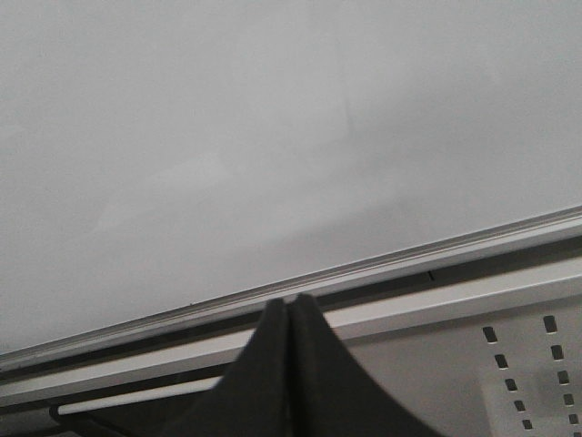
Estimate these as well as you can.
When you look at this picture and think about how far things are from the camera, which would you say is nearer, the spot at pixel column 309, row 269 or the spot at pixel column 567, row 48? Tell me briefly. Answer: The spot at pixel column 567, row 48, I think.
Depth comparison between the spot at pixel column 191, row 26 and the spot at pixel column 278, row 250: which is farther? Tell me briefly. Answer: the spot at pixel column 278, row 250
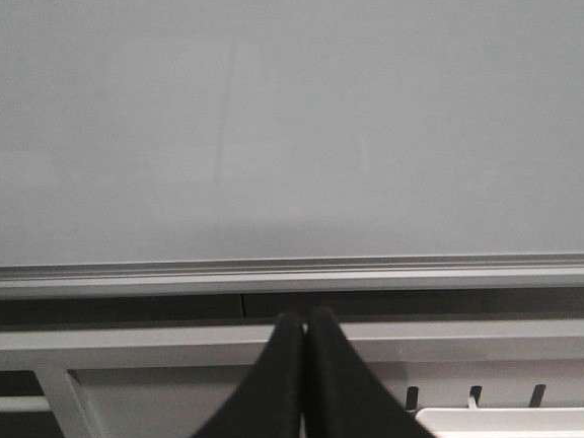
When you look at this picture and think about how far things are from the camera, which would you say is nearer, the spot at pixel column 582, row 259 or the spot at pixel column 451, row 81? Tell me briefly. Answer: The spot at pixel column 451, row 81, I think.
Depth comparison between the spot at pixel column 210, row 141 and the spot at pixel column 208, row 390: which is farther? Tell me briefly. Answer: the spot at pixel column 208, row 390
